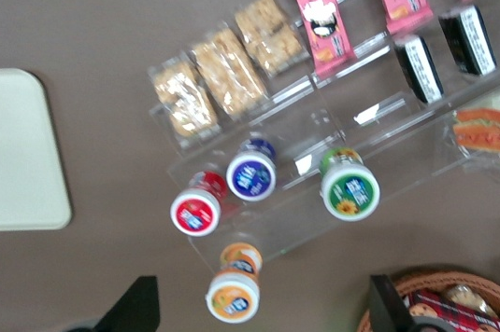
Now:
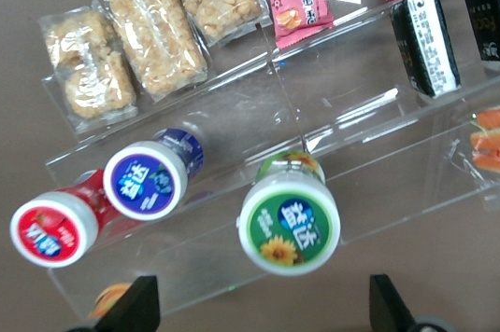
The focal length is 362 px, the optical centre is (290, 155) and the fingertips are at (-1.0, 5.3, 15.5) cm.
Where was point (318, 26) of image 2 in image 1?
[343, 57]
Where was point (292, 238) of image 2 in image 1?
[353, 199]
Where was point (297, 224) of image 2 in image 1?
[355, 190]
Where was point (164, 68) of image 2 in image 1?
[238, 96]
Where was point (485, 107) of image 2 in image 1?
[463, 106]
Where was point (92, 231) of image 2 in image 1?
[218, 211]
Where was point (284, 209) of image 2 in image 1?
[347, 183]
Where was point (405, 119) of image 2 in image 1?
[411, 118]
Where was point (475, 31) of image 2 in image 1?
[452, 53]
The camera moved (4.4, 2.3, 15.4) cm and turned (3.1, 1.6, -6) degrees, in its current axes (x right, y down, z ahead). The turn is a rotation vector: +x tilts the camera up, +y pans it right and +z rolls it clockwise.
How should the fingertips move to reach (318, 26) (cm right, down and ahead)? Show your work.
Match in image 1: (343, 57)
Lens distortion: small
Without the rotation = (343, 57) rotated by (-3.1, -1.6, 6) degrees = (341, 83)
Disparity in y = 83 - 26 = 57 px
Pixels from centre = 83 - 155 = -72 px
Depth = (focal length * move down - pixels from centre * move ahead) / disparity = (362 * 2.3 - (-72) * 15.4) / 57 = (832.6 - (-1108.8)) / 57 = 1941.4 / 57 = 34.1 cm
Right of the camera = (x - centre x) * depth / focal length = (318 - 290) * 34.1 / 362 = 2.6 cm
Down from the camera = (y - centre y) * depth / focal length = (26 - 155) * 34.1 / 362 = -12.2 cm
Offset = (right, down, depth) - fingertips = (2.6, -12.2, 34.1) - (-1.0, 5.3, 15.5) = (3.6, -17.5, 18.6) cm
Would the fingertips close on that exact spot? no
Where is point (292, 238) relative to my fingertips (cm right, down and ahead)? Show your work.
Match in image 1: (353, 199)
Lens distortion: small
Without the rotation = (353, 199) rotated by (-3.1, -1.6, 6) degrees = (337, 225)
Disparity in x = 337 - 292 = 45 px
Pixels from centre = 337 - 290 = 47 px
Depth = (focal length * move right - pixels from centre * move ahead) / disparity = (362 * 4.4 - 47 * 15.4) / 45 = (1592.8 - 723.8) / 45 = 869 / 45 = 19.3 cm
Right of the camera = (x - centre x) * depth / focal length = (292 - 290) * 19.3 / 362 = 0.1 cm
Down from the camera = (y - centre y) * depth / focal length = (238 - 155) * 19.3 / 362 = 4.4 cm
Offset = (right, down, depth) - fingertips = (0.1, 4.4, 19.3) - (-1.0, 5.3, 15.5) = (1.1, -0.9, 3.8) cm
Would the fingertips close on that exact spot? no
